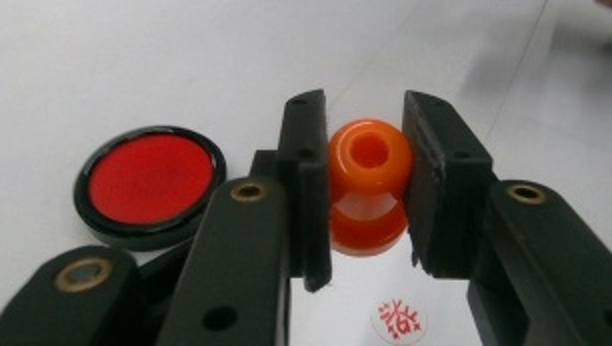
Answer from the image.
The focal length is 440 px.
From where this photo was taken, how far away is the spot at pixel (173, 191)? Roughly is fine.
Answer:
8 in.
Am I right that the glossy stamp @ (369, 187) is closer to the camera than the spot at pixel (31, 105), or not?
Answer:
Yep.
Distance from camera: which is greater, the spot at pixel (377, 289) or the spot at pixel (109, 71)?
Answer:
The spot at pixel (109, 71) is the more distant one.
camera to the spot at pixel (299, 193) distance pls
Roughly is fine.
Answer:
Estimated at 3 in.
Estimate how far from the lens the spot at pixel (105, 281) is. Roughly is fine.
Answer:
It's 2 in away.
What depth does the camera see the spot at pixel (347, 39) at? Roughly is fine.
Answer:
Roughly 13 in from the viewpoint.
